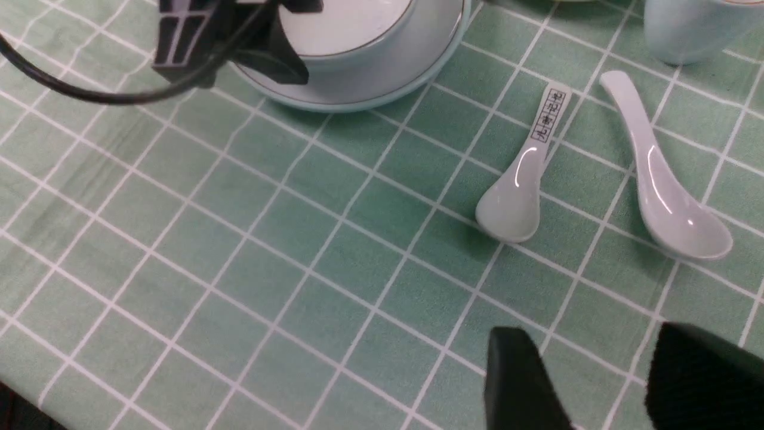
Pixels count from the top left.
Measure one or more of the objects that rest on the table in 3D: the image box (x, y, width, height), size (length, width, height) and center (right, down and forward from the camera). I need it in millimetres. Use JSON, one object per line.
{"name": "white ceramic spoon", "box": [600, 71, 133, 189], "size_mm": [138, 34, 32], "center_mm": [164, -32, 335]}
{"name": "white ceramic spoon", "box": [476, 83, 96, 159], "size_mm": [122, 36, 25], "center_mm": [97, -33, 343]}

